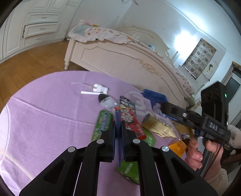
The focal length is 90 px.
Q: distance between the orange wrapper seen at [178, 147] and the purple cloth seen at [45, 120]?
The distance is about 37.7 centimetres.
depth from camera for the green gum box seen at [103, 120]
18.5 centimetres from the camera.
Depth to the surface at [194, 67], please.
The surface at [194, 67] sits about 205.7 centimetres away.
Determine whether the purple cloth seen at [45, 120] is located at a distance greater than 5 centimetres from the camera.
Yep
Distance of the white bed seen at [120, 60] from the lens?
Roughly 94.8 centimetres.
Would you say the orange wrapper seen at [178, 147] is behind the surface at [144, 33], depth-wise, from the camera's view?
Nope
